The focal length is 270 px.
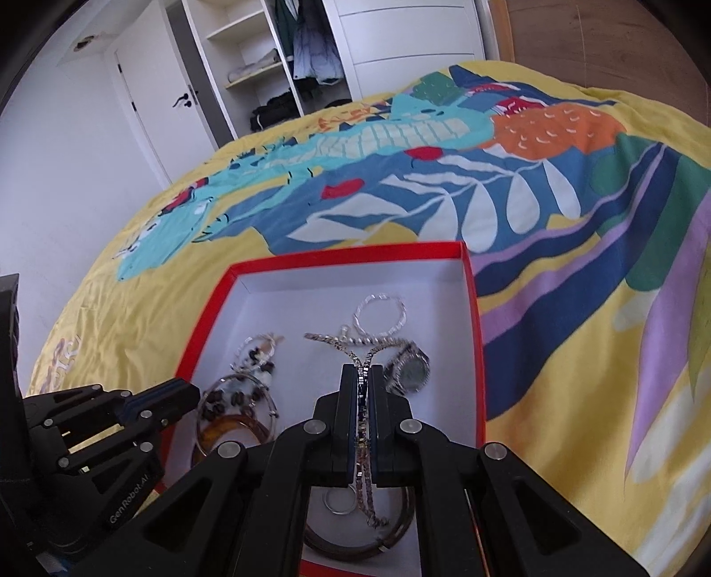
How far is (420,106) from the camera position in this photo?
62.1 cm

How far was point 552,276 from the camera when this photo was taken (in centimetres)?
16.2

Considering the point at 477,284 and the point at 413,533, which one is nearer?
the point at 413,533

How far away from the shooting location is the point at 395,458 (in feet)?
0.22

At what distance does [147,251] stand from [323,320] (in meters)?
0.51

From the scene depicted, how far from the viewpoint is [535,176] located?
0.25m

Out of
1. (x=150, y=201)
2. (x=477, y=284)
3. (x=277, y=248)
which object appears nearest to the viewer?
(x=477, y=284)

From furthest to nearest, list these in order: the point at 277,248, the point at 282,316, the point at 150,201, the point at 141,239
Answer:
the point at 150,201 → the point at 141,239 → the point at 277,248 → the point at 282,316

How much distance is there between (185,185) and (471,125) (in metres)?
0.93

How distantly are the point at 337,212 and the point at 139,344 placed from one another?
0.30 meters

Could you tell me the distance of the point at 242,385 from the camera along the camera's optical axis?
0.19 m

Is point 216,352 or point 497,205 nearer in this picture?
point 216,352

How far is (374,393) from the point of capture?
9.8 cm

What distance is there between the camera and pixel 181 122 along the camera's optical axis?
127.0cm

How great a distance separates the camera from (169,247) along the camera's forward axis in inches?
16.35

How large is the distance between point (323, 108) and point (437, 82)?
1.14 metres

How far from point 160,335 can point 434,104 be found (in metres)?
0.82

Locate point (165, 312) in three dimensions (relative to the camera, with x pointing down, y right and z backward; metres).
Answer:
(0.011, -0.252, -0.287)

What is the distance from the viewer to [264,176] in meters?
0.47

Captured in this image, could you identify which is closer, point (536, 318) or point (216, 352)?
point (536, 318)

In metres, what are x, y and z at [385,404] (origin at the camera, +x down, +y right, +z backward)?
(0.035, 0.008, -0.090)

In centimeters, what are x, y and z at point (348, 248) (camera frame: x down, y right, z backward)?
(-4.1, -1.0, -20.0)

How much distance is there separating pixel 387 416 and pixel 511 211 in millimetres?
238
